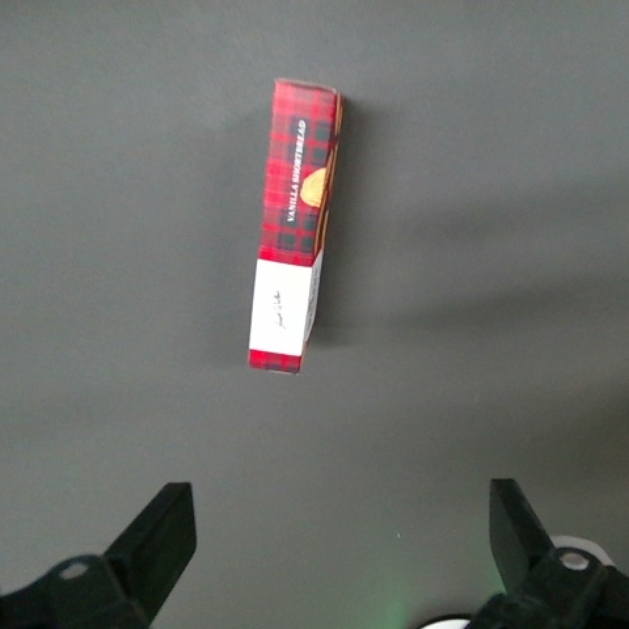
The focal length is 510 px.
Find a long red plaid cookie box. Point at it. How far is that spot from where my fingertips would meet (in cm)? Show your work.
Where the fingertips would meet: at (338, 484), depth ≈ 16.3 cm
Long red plaid cookie box: at (307, 110), depth ≈ 32.8 cm
Ahead = object depth − fingertip depth = 32.8 − 16.3 = 16.5 cm
Right of the fingertips ≈ -3.2 cm
Down from the fingertips ≈ -18.9 cm
Total distance = √(ahead² + right² + down²) = √(16.5² + (-3.2)² + (-18.9)²) = 25.3 cm
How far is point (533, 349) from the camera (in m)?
0.50
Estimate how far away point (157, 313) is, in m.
0.49
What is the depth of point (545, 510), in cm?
56.0
